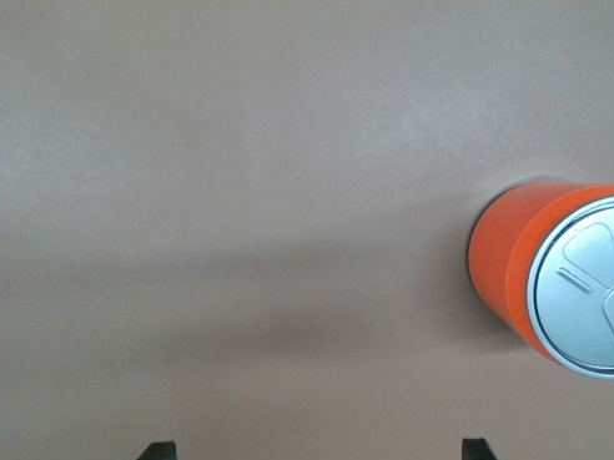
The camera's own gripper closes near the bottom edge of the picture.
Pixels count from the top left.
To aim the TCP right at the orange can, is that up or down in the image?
Up.
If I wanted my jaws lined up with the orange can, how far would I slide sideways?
8.9 inches right.
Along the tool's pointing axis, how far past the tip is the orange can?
About 9.9 inches.
